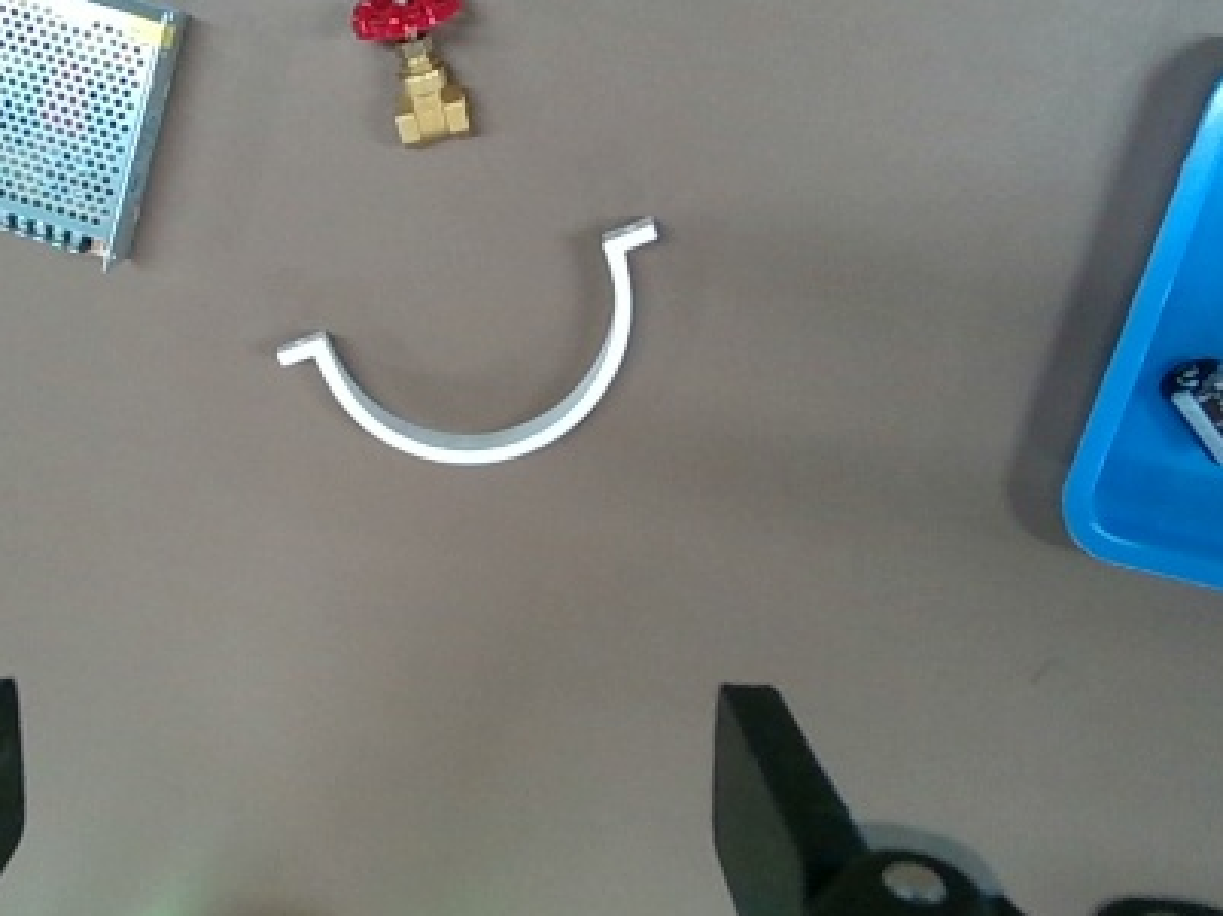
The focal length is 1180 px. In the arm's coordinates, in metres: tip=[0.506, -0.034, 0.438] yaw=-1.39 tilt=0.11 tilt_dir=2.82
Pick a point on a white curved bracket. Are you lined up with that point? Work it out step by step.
White curved bracket: at (463, 448)
Spot straight below the gripper: (467, 264)
Error right in the image ≈ -0.003 m
Error up in the image ≈ -0.093 m
Image right, in the arm's axes = (cos(yaw), sin(yaw)) = (cos(-1.39), sin(-1.39)) = (0.180, -0.984)
Image up, in the arm's axes = (-sin(yaw), cos(yaw)) = (0.984, 0.180)
Move = error right * image right + error up * image up = -0.003 * (0.180, -0.984) + (-0.093) * (0.984, 0.180) = (-0.092, -0.014) m
Goal = tip + move = (0.506, -0.034) + (-0.092, -0.014) = (0.414, -0.048) m
Distance to move = sqrt((-0.092)^2 + (-0.014)^2) = 0.093 m
Lined up (within 0.02 m)? 0.093 >= 0.02, so no
